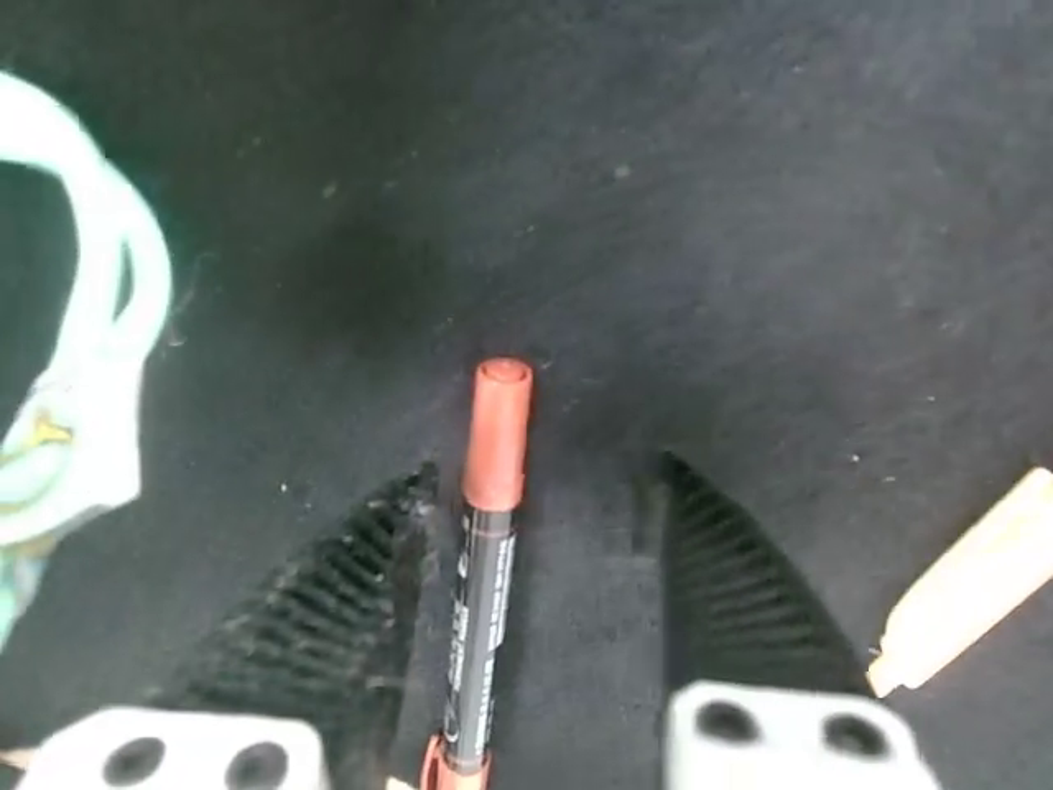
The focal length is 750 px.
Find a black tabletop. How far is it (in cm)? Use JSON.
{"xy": [774, 183], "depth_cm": 11.2}
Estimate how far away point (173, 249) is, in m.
0.122
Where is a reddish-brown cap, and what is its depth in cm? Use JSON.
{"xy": [497, 441], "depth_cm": 13.0}
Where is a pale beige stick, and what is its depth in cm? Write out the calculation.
Position in the image: (971, 576)
Edges: (940, 558), (1000, 621)
Apparent size = √((1000 - 940)² + (621 - 558)²) = 87 px
Physical size ≈ 1.6 cm
Distance = focal length · physical size / apparent size = 750 · 1.6 / 87 = 13.8 cm
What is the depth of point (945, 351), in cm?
12.4
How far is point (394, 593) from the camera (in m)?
0.101
